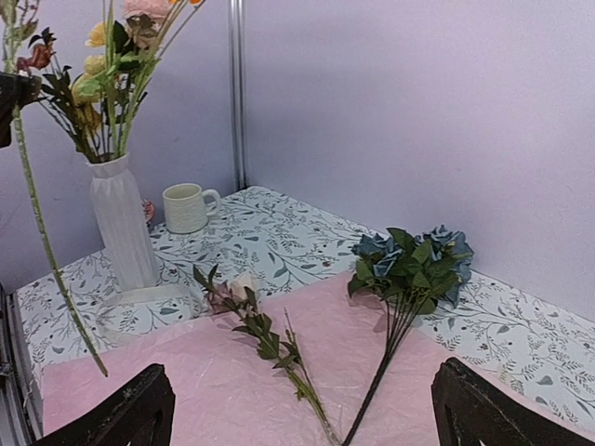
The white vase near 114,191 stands 22.7 centimetres high.
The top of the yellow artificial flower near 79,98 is 35.8 centimetres above the work surface.
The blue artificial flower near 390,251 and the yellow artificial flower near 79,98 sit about 53.2 centimetres from each other.
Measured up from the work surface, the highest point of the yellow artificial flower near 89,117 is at 31.9 centimetres.
